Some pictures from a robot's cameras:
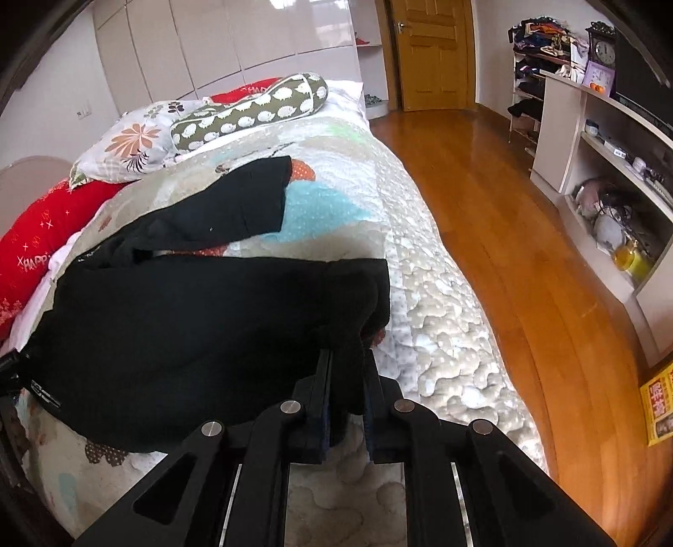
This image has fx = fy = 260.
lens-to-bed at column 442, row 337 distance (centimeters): 16.4
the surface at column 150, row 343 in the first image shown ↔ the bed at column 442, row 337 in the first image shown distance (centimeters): 19.4
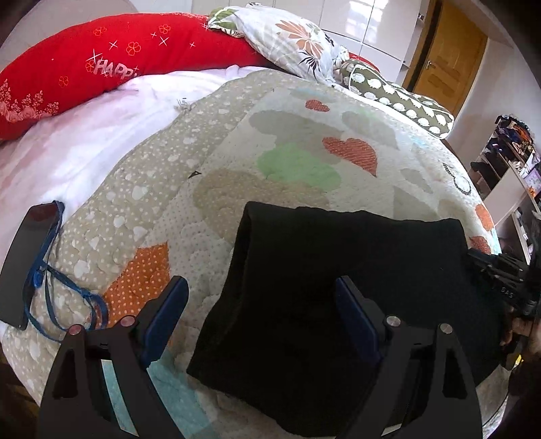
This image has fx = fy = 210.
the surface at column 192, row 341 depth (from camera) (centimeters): 11.6
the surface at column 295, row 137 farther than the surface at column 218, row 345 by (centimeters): 17.0
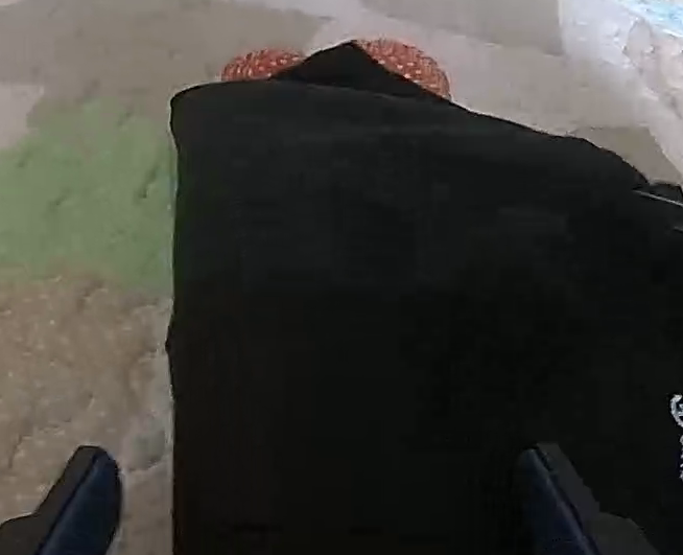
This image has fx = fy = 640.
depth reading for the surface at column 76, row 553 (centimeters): 9.0
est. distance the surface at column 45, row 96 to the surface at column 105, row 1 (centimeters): 7.2
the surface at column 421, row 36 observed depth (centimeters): 28.5
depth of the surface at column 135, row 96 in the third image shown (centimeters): 22.5
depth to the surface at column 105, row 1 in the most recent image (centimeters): 26.0
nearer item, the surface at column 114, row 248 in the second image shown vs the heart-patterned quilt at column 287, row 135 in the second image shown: surface at column 114, row 248 in the second image shown
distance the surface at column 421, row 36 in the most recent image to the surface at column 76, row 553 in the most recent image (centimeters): 26.2
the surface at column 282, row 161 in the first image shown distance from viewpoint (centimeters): 25.7
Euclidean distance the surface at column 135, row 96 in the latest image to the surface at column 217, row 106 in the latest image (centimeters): 6.5
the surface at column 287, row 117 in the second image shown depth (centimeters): 30.7
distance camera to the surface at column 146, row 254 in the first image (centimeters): 18.4
